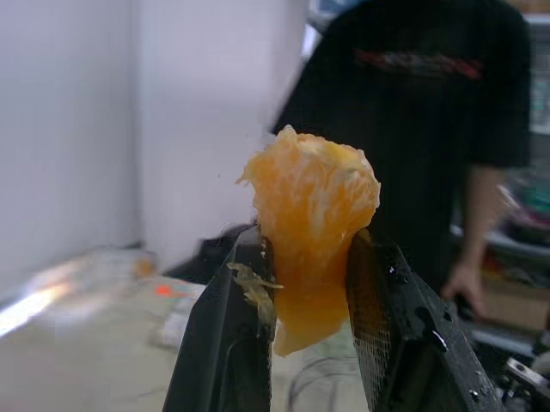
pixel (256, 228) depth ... 8.7 centimetres
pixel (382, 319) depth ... 6.7 centimetres
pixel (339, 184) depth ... 8.1 centimetres
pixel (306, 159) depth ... 8.1 centimetres
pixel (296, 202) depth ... 8.2 centimetres
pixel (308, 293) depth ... 8.9 centimetres
